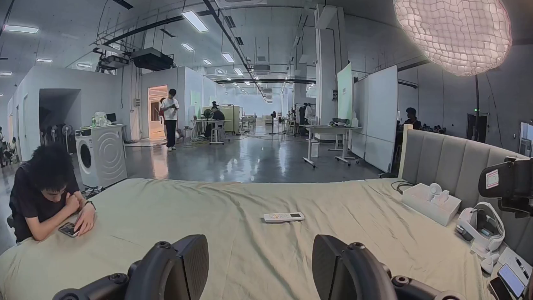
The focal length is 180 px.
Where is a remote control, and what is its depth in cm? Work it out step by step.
Pixel: (270, 217)
Edge pixels: (264, 218), (304, 216)
Apparent span = sqrt((304 - 264)^2 + (218 - 216)^2) = 40 px
Actual span: about 15.6 cm
Distance = focal length * actual span / apparent span = 180 * 15.6 / 40 = 70.2 cm
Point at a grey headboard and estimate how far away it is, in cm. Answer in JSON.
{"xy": [422, 164], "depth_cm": 83.6}
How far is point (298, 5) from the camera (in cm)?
453.4
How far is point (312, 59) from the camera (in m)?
6.445
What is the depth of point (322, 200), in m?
0.833
